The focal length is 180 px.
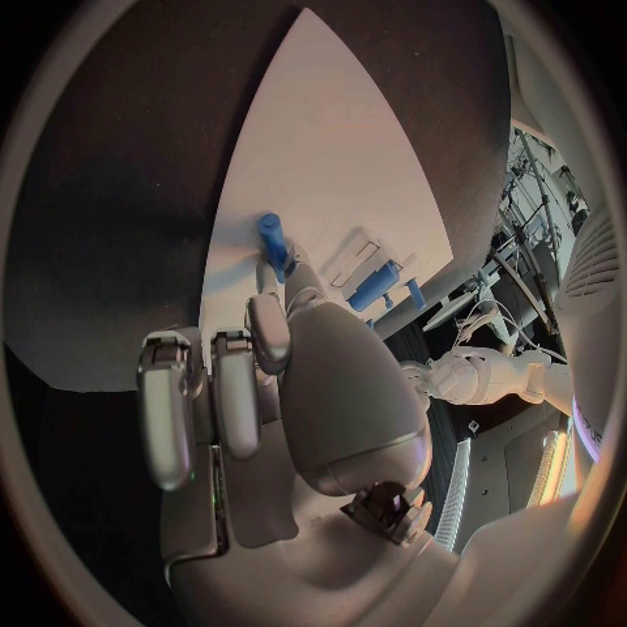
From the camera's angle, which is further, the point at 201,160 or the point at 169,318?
the point at 169,318

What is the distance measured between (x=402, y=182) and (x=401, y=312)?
1.369ft

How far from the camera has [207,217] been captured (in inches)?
3.60

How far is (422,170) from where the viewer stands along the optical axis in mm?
108

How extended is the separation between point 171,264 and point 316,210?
0.11m

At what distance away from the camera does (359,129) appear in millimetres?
76

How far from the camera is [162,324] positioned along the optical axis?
5.68 inches

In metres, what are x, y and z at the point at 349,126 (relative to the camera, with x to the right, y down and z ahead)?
(0.022, -0.082, 0.073)

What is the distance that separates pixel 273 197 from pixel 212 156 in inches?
1.60

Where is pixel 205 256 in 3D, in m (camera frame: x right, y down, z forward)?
(-0.076, -0.033, 0.113)

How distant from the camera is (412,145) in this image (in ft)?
0.29

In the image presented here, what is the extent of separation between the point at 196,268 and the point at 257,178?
7.5 centimetres

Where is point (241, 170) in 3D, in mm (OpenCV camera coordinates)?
(-35, -59, 75)

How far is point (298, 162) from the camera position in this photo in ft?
0.27

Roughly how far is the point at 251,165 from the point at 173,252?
74mm

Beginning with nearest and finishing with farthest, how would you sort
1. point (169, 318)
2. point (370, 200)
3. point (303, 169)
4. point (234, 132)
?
point (234, 132)
point (303, 169)
point (370, 200)
point (169, 318)

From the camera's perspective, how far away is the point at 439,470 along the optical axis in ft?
4.65

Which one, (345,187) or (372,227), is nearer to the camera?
(345,187)

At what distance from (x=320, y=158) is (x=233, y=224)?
6.1 cm

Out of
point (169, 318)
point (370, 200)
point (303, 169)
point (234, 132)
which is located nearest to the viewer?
point (234, 132)

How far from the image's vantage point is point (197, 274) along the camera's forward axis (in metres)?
0.12

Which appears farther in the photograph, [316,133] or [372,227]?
[372,227]

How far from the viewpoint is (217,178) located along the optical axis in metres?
0.08
